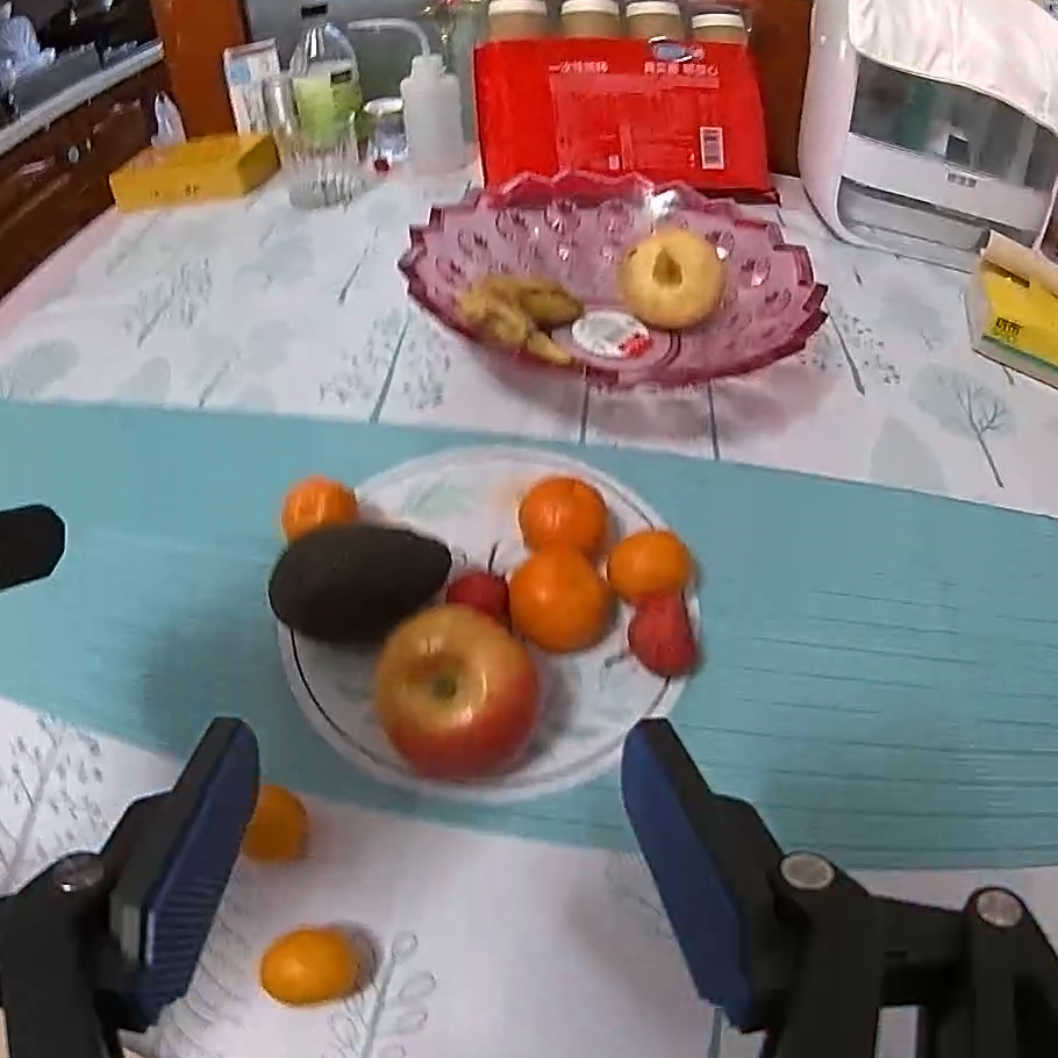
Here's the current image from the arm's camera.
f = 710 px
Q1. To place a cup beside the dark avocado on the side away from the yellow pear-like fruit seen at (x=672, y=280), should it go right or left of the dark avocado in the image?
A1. Left

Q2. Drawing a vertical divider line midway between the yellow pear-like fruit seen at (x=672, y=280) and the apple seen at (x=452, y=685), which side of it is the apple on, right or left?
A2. Left

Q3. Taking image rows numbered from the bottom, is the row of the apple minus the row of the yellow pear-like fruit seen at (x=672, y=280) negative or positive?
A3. Negative

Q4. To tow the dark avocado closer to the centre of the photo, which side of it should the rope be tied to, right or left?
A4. Right

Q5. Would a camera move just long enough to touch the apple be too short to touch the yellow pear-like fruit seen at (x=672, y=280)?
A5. Yes

